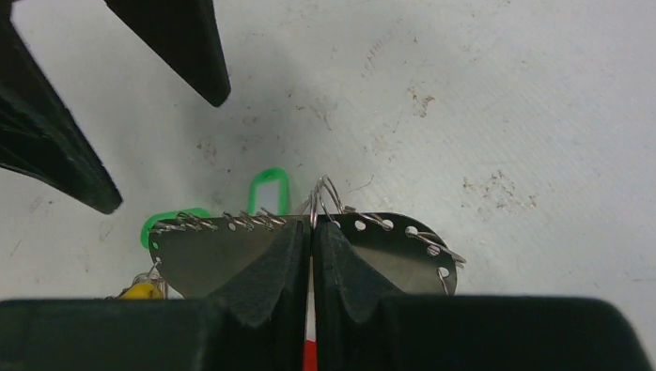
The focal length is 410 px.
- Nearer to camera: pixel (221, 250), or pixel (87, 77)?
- Pixel (221, 250)
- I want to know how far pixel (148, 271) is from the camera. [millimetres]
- 235 mm
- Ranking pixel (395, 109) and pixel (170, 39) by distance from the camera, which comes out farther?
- Pixel (395, 109)
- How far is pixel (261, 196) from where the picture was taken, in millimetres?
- 235 mm
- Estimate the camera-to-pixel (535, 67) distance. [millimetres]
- 238 mm
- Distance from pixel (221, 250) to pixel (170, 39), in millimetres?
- 106 mm
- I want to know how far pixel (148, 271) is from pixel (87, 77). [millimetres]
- 159 mm
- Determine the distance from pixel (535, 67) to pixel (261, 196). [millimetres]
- 176 mm
